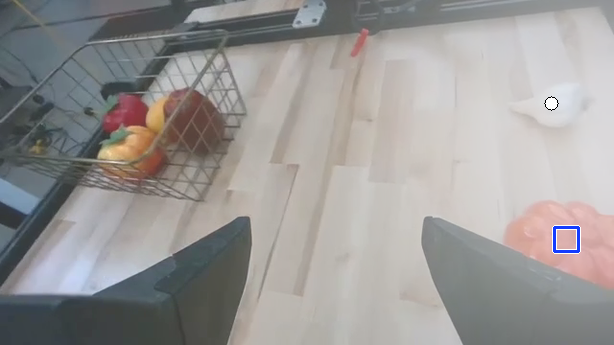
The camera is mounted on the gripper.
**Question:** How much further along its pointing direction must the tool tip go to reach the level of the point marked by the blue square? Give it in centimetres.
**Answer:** Estimated 9.1 cm.

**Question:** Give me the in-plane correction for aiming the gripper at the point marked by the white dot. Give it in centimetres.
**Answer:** Jog 24.1 cm to the right and 1.6 cm up.

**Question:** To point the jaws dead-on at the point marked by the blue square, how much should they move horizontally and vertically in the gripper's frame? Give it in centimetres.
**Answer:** 16.9 cm to the right and 6.0 cm down should do it.

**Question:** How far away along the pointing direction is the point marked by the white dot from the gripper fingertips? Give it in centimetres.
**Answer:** Estimated 23.1 cm.

